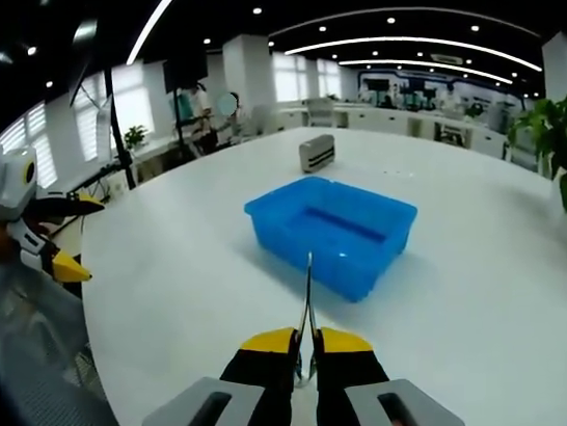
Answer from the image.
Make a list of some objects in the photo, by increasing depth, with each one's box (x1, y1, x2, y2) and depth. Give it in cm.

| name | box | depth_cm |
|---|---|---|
| blue plastic bin | [244, 177, 417, 302] | 27.4 |
| gray box | [299, 134, 335, 174] | 47.5 |
| computer monitor | [164, 50, 208, 92] | 131.9 |
| green potted plant | [124, 125, 146, 151] | 215.0 |
| office chair | [307, 98, 335, 128] | 273.9 |
| green potted plant | [464, 103, 484, 118] | 322.2 |
| computer monitor | [408, 78, 425, 92] | 408.8 |
| computer monitor | [366, 79, 389, 91] | 456.8 |

